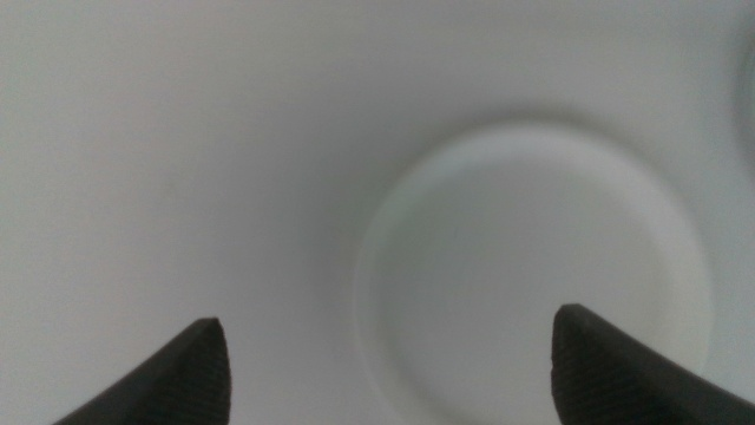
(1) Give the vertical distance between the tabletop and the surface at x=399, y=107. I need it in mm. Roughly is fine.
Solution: 0 mm
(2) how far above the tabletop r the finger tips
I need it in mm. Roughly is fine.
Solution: 159 mm
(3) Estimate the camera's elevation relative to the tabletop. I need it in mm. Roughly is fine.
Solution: 280 mm
